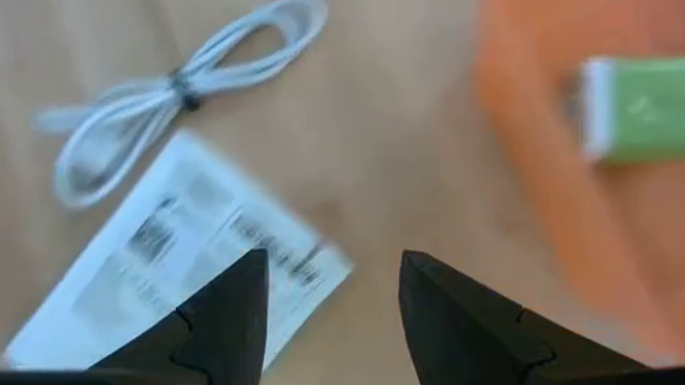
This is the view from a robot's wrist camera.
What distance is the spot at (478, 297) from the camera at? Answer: About 82 millimetres
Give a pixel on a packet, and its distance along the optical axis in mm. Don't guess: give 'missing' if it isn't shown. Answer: (175, 284), 173 millimetres
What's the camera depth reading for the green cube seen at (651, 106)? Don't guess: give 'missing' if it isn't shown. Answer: About 151 millimetres
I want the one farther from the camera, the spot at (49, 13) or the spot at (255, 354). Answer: The spot at (49, 13)
